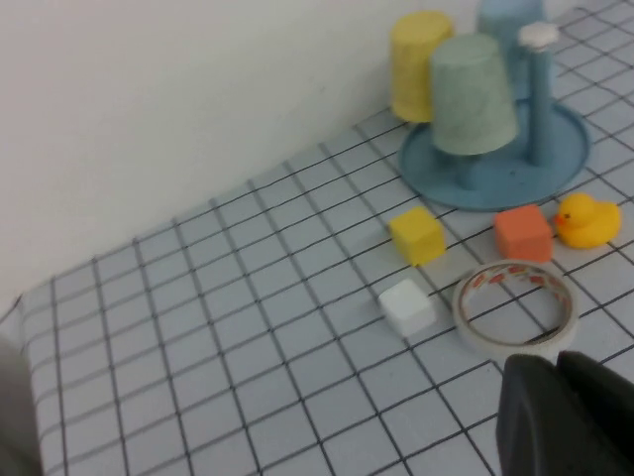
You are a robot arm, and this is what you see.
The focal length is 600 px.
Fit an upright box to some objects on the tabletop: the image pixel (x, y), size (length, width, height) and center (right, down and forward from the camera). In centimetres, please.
- white cube: [407, 308]; [3.5, 3.3, 2.9]; [7.2, 6.1, 48.7] cm
- orange cube: [522, 233]; [4.0, 3.4, 3.6]; [17.1, 0.3, 50.6] cm
- yellow rubber duck: [581, 221]; [4.9, 2.5, 4.0]; [22.2, -1.0, 49.8] cm
- yellow cube: [417, 235]; [3.9, 3.3, 3.7]; [8.9, 0.3, 53.5] cm

